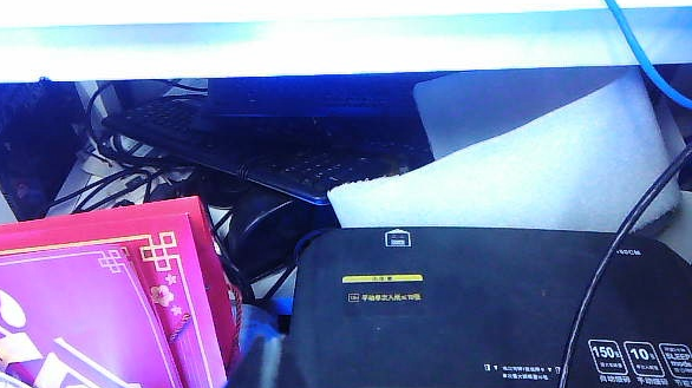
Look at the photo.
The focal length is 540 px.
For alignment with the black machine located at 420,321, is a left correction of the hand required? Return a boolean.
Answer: false
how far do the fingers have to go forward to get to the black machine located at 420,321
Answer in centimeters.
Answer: about 21.0 centimetres
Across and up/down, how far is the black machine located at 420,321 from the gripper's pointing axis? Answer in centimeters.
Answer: right by 8.0 centimetres; down by 25.0 centimetres
